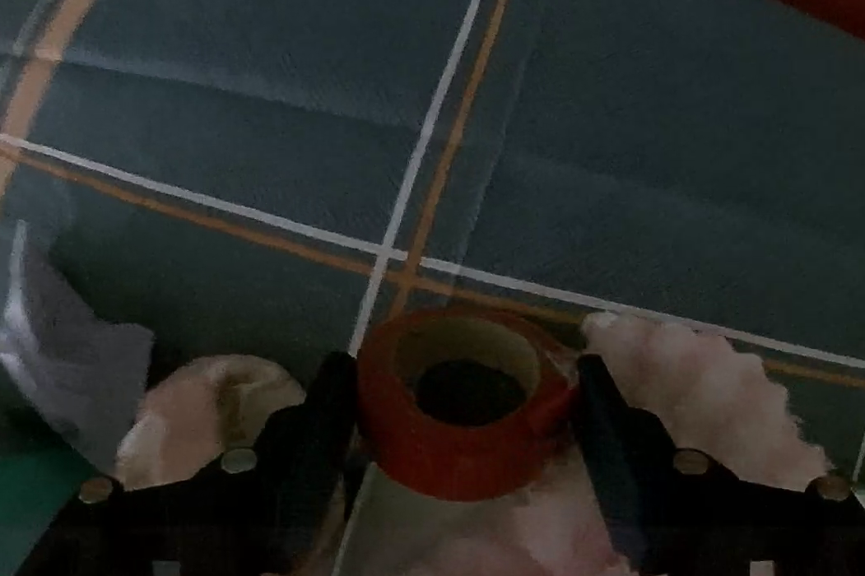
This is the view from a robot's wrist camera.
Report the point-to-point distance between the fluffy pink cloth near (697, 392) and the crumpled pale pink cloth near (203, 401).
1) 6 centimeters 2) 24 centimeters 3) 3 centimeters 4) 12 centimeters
4
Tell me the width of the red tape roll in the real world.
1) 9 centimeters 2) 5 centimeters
2
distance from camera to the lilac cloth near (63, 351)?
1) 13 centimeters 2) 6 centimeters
1
